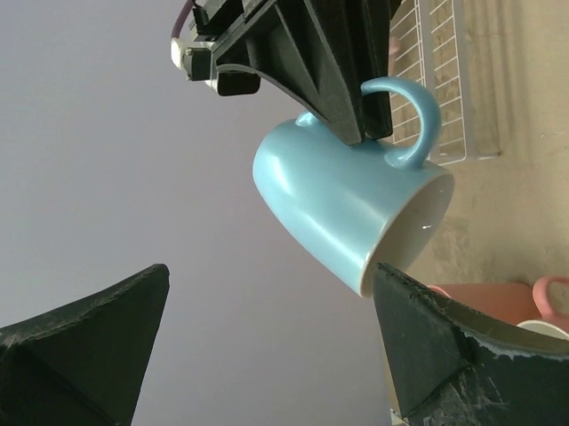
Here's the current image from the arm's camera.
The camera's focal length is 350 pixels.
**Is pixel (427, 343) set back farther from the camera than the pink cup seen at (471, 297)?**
no

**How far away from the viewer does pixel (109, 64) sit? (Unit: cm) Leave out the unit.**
67.4

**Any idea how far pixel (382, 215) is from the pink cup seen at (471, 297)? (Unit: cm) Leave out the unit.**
27.9

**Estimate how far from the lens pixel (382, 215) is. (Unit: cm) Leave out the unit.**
15.3

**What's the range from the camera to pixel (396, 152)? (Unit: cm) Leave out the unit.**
16.7

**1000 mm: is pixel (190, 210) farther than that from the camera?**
no

